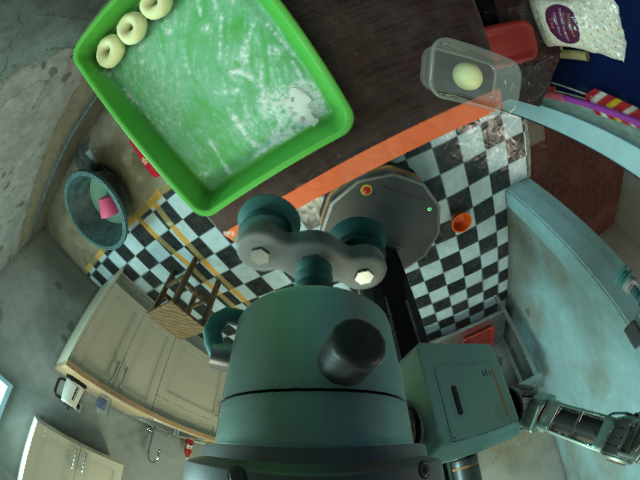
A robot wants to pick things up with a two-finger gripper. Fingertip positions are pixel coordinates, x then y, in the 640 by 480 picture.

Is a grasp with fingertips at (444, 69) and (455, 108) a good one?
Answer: No

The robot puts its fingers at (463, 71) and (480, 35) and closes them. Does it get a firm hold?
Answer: No

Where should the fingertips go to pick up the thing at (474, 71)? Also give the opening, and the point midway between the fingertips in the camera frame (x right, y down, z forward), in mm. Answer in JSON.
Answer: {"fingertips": [[462, 56], [462, 95]], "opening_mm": 65, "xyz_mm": [220, -253, 296]}

